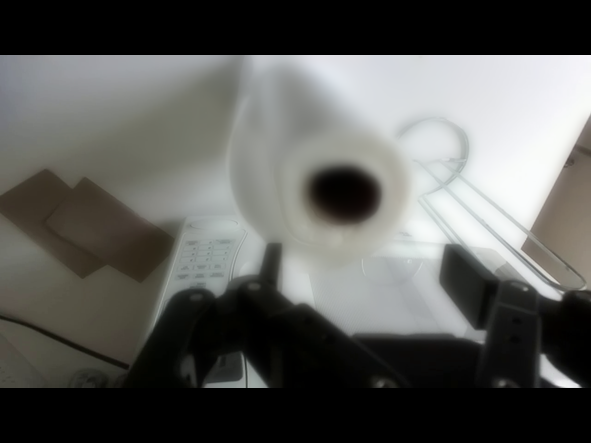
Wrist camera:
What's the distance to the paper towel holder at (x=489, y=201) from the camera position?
20.9 inches
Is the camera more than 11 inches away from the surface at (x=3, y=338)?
yes
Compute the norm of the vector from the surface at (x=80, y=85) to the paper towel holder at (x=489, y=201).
23.1 inches
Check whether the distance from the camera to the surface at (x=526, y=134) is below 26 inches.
yes
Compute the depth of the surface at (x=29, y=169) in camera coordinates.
17.7 inches
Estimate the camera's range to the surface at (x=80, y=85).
15.9 inches
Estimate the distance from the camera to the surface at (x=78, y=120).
16.7 inches
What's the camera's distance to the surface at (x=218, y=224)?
18.8 inches
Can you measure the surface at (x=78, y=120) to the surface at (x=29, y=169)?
4.0 inches
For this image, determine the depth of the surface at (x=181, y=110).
17.0 inches
